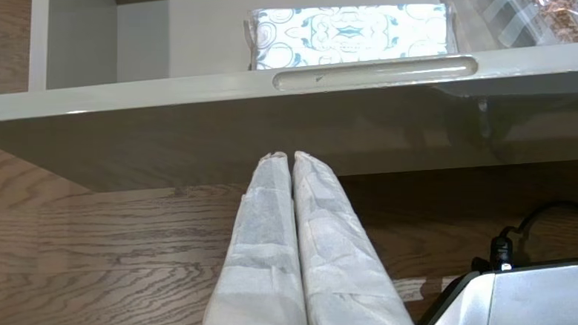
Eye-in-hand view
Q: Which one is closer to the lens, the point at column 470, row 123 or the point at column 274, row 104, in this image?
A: the point at column 274, row 104
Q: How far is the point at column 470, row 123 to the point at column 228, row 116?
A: around 19.3 centimetres
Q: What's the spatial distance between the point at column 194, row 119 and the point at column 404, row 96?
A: around 14.3 centimetres
